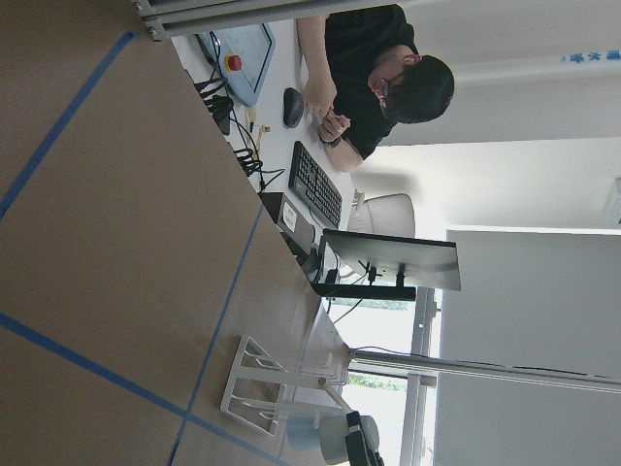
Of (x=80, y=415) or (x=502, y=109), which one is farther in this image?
(x=502, y=109)

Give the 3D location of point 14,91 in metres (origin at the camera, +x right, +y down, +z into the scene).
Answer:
(-0.269, -0.130, 0.406)

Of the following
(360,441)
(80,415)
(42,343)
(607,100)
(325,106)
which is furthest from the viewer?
(607,100)

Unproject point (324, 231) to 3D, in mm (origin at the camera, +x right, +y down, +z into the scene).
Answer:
(34, -10, 1113)

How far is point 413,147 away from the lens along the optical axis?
7.739 ft

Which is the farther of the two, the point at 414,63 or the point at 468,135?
the point at 468,135

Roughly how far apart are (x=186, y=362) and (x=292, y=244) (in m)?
0.52

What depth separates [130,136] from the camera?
1.781ft

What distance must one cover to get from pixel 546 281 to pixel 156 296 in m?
2.51

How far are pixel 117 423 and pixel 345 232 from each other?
67.7cm

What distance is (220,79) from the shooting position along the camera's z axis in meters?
0.85

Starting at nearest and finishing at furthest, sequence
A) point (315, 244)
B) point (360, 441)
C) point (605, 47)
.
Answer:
point (360, 441)
point (315, 244)
point (605, 47)

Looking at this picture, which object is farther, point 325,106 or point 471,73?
point 471,73

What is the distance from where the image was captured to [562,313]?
97.53 inches

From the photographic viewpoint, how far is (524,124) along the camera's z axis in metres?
2.19

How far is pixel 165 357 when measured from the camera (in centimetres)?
61.6

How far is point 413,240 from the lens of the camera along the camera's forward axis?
1.02m

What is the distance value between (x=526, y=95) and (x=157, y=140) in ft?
7.12

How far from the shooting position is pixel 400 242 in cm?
103.4

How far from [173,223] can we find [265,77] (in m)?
0.60

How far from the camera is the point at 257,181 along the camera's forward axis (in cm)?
106.9

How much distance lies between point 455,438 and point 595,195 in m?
1.47

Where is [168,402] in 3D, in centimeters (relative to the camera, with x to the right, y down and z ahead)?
(-19.7, 23.0, 62.3)
